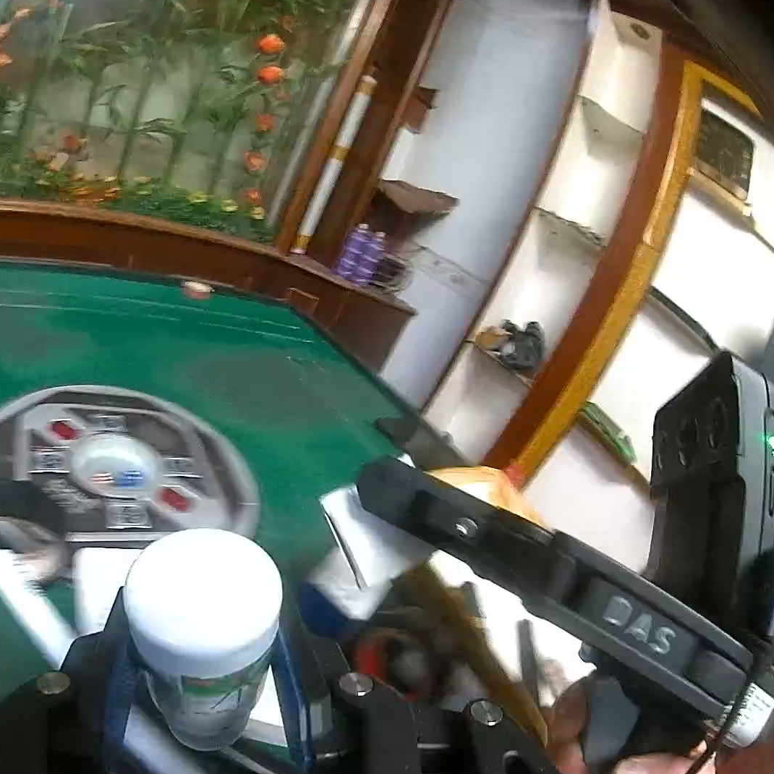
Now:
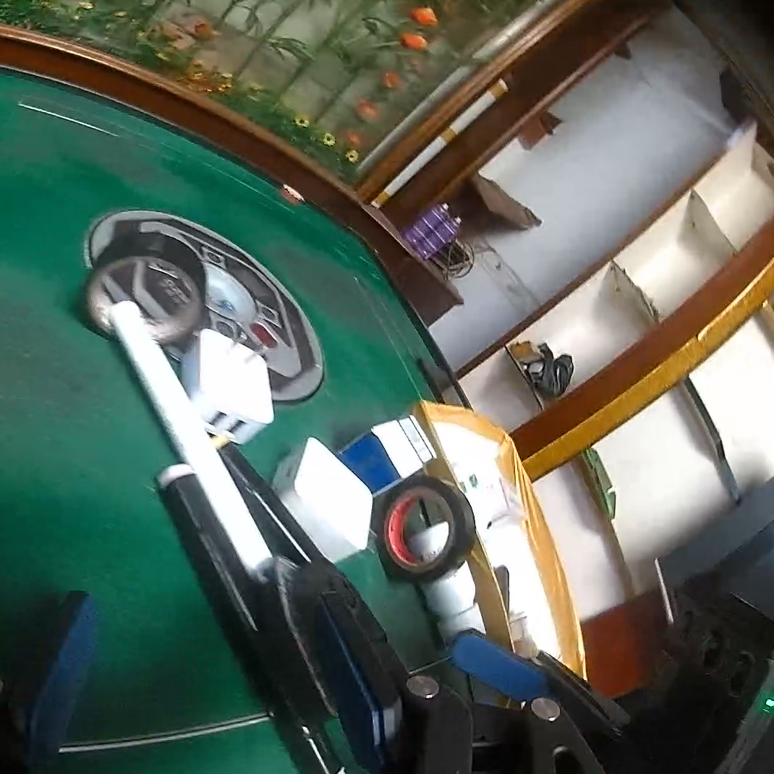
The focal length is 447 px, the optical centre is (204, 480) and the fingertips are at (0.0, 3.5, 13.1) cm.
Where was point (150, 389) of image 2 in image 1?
[37, 640]
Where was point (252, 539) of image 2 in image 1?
[181, 773]
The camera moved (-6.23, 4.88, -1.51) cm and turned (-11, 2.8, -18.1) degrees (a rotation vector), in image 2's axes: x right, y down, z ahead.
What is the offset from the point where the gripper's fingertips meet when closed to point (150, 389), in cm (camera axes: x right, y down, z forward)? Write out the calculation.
In image 1: (37, 640)
Lens distortion: too large to triangulate
Estimated depth ≈ 19.3 cm
Right of the camera = (x − centre x) × depth ÷ focal length = (150 − 204) × 19.3 ÷ 447 = -2.3 cm
Down from the camera = (y − centre y) × depth ÷ focal length = (389 − 480) × 19.3 ÷ 447 = -3.9 cm
Offset = (right, down, depth) − fingertips = (-2.3, -3.9, 19.3) − (0.0, 3.5, 13.1) = (-2.3, -7.4, 6.2) cm
Between the fingers? no
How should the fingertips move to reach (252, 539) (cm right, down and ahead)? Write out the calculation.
In image 1: (181, 773)
Lens distortion: too large to triangulate
Estimated depth ≈ 17.8 cm
Right of the camera = (x − centre x) × depth ÷ focal length = (252 − 204) × 17.8 ÷ 447 = 1.9 cm
Down from the camera = (y − centre y) × depth ÷ focal length = (539 − 480) × 17.8 ÷ 447 = 2.3 cm
Offset = (right, down, depth) − fingertips = (1.9, 2.3, 17.8) − (0.0, 3.5, 13.1) = (1.9, -1.2, 4.7) cm
Between the fingers? no
